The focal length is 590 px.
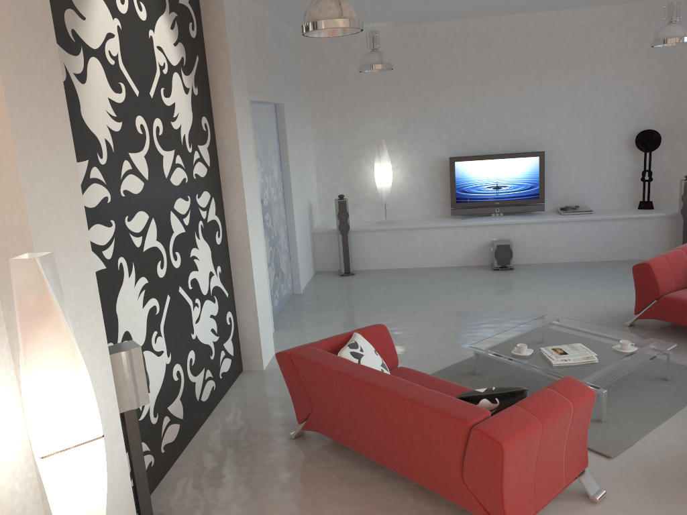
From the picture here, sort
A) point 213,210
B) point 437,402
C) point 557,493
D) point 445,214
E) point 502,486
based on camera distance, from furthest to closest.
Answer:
point 445,214 → point 213,210 → point 557,493 → point 437,402 → point 502,486

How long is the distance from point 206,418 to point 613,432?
2.95 metres

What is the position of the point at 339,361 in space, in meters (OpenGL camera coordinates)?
(-0.03, -0.64, -3.68)

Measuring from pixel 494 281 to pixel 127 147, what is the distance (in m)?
5.44

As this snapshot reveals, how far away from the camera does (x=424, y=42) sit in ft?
28.5

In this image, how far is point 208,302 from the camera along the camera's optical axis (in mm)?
4772

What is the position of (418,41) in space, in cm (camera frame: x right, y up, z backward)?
(109, 316, -871)

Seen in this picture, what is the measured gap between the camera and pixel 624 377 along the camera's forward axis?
4.78 metres

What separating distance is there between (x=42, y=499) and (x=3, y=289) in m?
0.99

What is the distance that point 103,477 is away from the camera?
233cm

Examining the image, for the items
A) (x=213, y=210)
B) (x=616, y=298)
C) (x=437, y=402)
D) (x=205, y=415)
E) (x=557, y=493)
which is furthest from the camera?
(x=616, y=298)

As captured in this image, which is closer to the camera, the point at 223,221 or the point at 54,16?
the point at 54,16

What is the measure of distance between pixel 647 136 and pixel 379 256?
163 inches

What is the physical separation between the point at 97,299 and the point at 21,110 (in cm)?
93

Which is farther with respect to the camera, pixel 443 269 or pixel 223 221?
pixel 443 269

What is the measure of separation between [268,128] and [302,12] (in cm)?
146

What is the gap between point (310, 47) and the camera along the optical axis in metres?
8.94

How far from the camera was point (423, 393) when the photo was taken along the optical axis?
3.17 meters

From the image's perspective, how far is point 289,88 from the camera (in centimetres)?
782

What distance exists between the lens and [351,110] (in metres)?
9.06

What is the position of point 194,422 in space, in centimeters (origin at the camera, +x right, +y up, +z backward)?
(-110, -122, -441)

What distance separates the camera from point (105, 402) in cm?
289

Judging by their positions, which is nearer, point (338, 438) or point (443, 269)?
point (338, 438)
